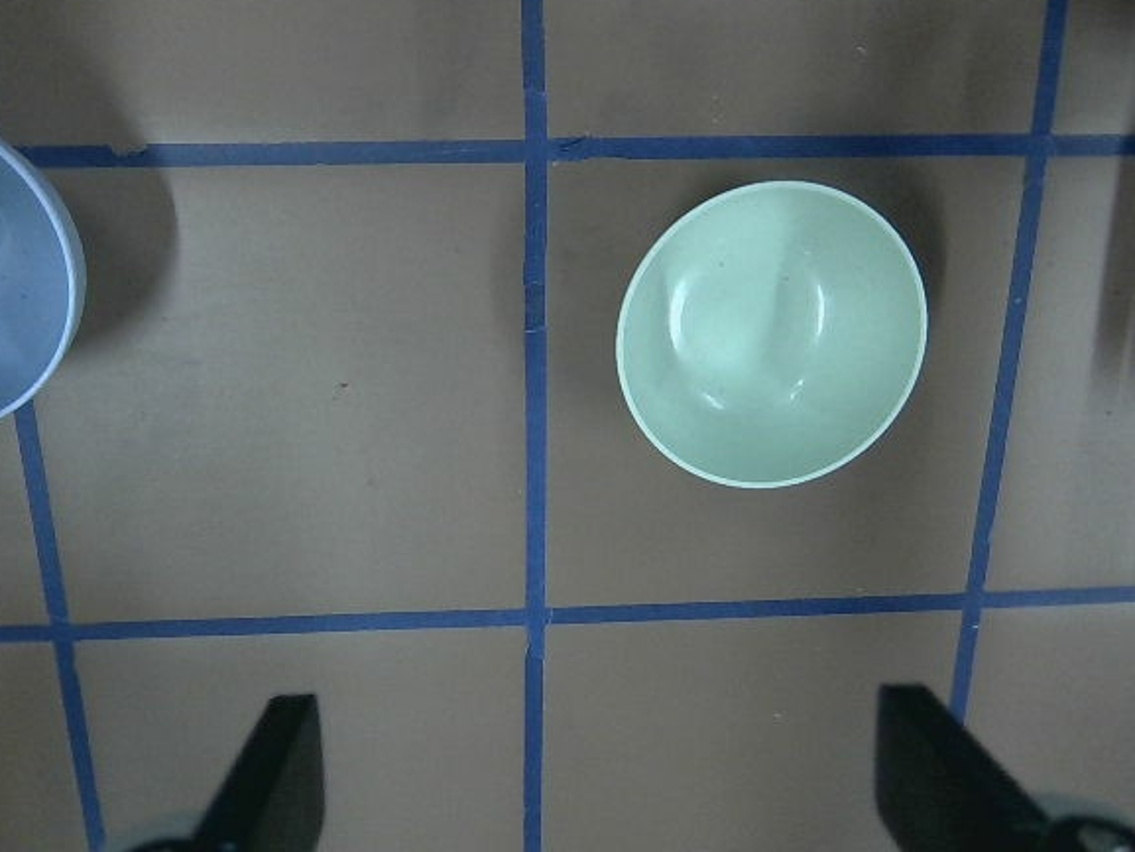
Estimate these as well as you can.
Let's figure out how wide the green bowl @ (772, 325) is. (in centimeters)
13.2 cm.
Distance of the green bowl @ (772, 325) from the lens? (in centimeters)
44.5 cm.
